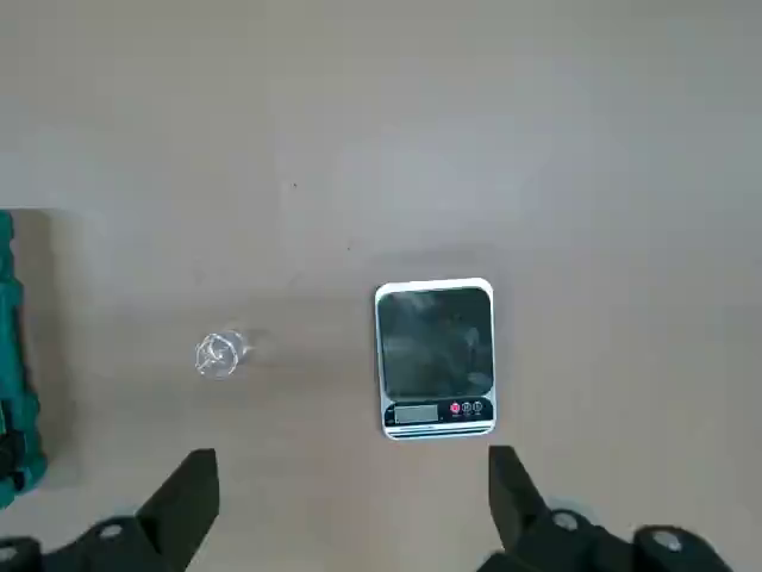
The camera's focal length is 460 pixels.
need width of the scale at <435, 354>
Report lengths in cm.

14.8 cm

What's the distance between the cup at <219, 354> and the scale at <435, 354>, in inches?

10.7 in

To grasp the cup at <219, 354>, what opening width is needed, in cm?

7.4 cm

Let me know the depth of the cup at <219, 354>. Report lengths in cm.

58.3 cm

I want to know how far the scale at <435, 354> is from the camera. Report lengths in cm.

57.8 cm

